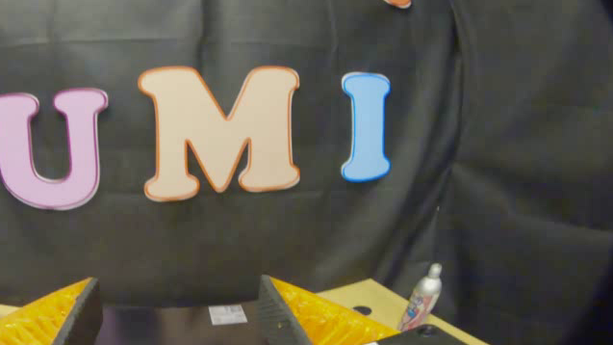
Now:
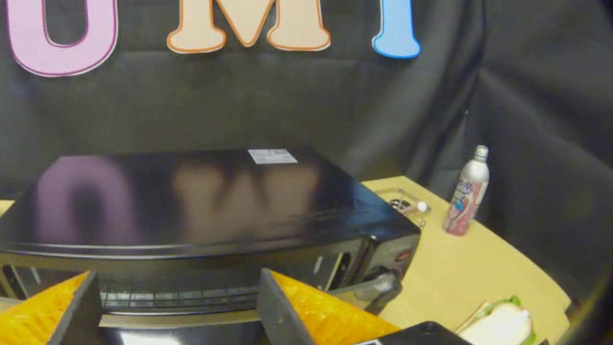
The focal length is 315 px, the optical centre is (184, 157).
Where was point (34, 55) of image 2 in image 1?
[22, 186]
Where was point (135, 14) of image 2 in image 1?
[115, 157]
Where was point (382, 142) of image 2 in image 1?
[348, 256]
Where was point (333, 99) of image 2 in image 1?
[300, 227]
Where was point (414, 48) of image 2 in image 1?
[383, 167]
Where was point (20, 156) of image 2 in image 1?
[11, 271]
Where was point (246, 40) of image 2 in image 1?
[219, 186]
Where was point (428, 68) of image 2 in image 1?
[397, 182]
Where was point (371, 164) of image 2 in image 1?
[338, 275]
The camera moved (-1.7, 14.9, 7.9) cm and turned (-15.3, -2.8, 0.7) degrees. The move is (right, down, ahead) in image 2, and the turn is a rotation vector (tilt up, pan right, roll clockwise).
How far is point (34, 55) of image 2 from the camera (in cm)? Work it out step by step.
In image 1: (22, 186)
Lens distortion: too large to triangulate
Estimated depth: about 57.7 cm
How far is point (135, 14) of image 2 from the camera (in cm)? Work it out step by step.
In image 1: (115, 157)
Lens distortion: too large to triangulate
Estimated depth: about 55.6 cm
